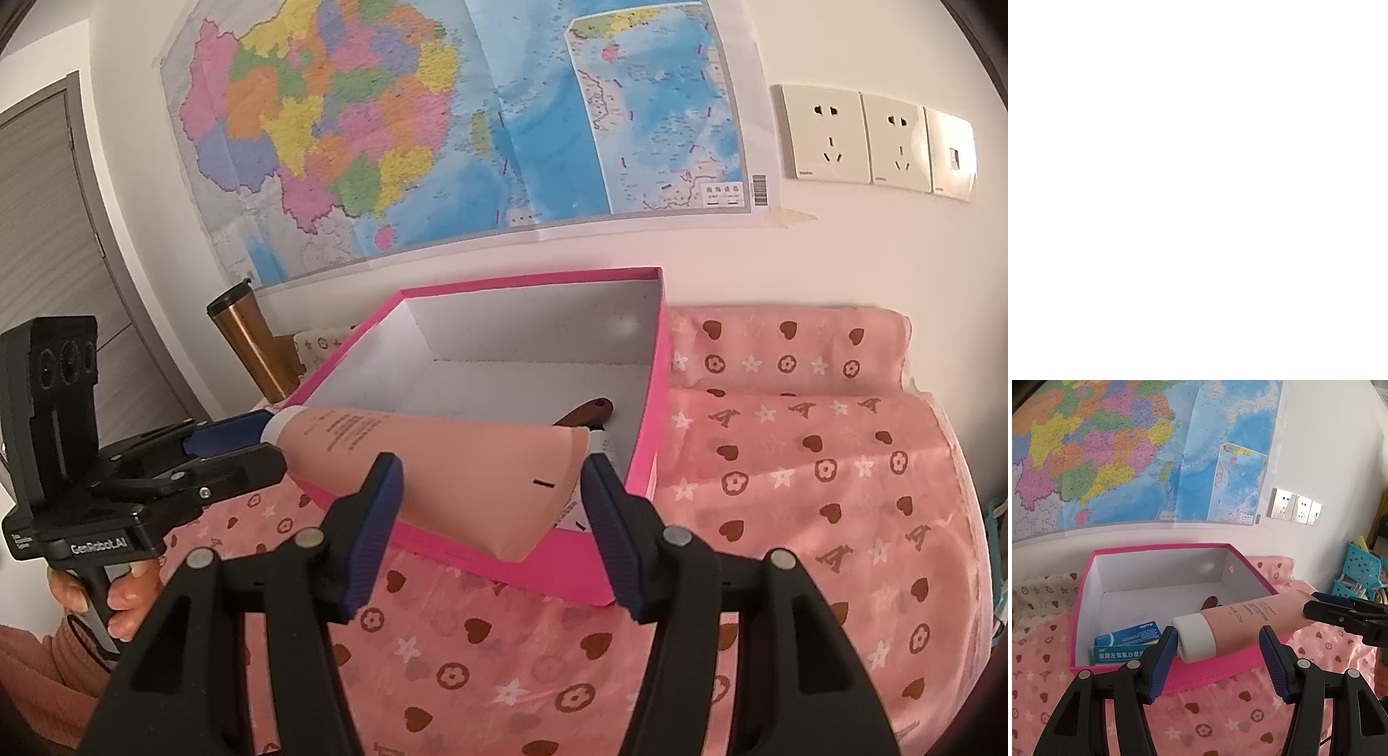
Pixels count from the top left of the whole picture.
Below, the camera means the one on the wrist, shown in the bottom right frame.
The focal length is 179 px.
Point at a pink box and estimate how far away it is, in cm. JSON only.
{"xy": [1219, 672], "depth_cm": 21.8}
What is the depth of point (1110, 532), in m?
0.303
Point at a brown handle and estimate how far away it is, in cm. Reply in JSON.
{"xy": [1211, 602], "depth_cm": 35.8}
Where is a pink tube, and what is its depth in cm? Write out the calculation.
Position in the image: (1253, 617)
Edges: (1242, 602), (1251, 647)
Apparent size = √((1251 - 1242)² + (647 - 602)²) = 46 px
Real size ≈ 3.8 cm
Depth = focal length · real size / apparent size = 179 · 3.8 / 46 = 14.8 cm
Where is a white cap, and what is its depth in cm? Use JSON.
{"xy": [1194, 637], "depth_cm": 11.6}
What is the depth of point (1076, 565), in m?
0.289
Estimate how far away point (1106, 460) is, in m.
0.217
